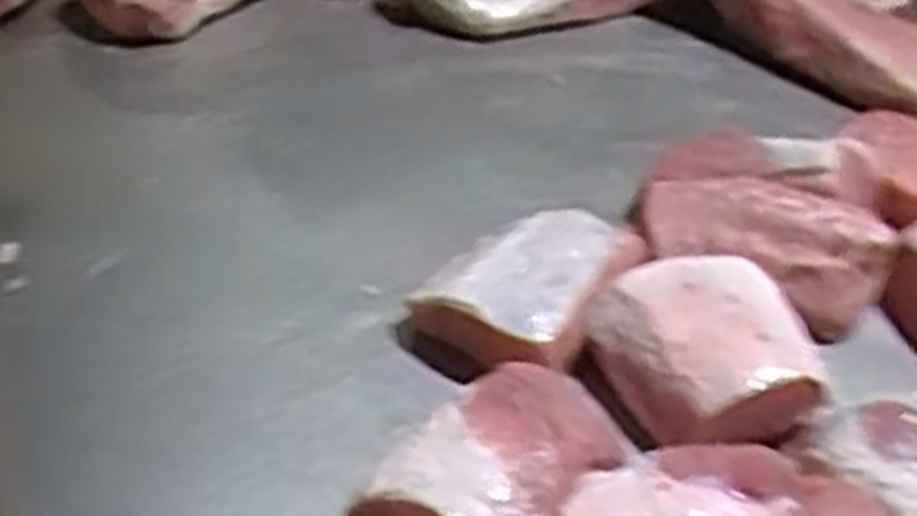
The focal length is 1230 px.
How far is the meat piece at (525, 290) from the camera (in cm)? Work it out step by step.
Edge pixels: (410, 328), (644, 242)
Actual span ~ 18.5 cm
Span in the image = sqrt((644 - 410)**2 + (328 - 242)**2) = 249 px
Distance from the camera = focal length * actual span / span in the image = 1230 * 18.5 / 249 = 91.4 cm
